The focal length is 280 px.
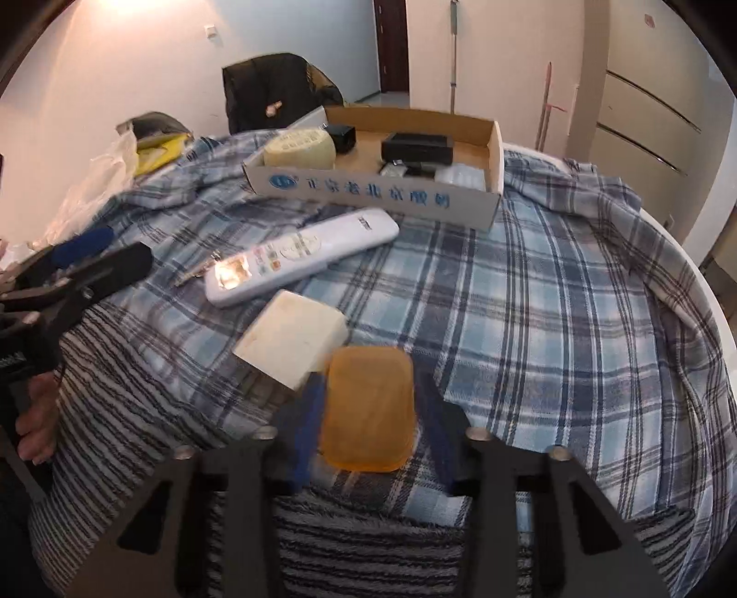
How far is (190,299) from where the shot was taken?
0.189 m

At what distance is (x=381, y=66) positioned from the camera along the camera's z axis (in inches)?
118.85

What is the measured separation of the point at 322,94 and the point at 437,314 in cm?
144.8

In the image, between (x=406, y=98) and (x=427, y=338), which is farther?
(x=406, y=98)

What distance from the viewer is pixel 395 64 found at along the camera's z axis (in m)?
2.904

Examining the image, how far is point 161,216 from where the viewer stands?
28.2 cm

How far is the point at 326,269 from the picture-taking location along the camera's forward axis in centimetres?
19.4

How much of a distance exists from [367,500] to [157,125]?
774 millimetres

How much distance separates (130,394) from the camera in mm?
127

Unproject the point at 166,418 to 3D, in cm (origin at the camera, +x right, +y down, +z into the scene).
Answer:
(-10.7, 6.0, 11.4)

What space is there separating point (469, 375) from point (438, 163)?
196mm

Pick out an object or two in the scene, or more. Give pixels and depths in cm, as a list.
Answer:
- white box [290,338]: 13.9 cm
- orange soap-like block [369,410]: 10.9 cm
- plaid cloth [529,295]: 17.0 cm

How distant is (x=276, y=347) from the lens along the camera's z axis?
13.6cm

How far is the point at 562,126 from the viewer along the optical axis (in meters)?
0.995

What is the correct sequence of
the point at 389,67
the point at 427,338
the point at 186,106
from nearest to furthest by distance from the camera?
1. the point at 427,338
2. the point at 186,106
3. the point at 389,67

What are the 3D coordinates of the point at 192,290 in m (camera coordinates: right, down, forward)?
(-0.139, -0.013, 0.195)

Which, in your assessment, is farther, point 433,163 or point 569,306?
point 433,163

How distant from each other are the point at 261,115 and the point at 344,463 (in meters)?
1.599
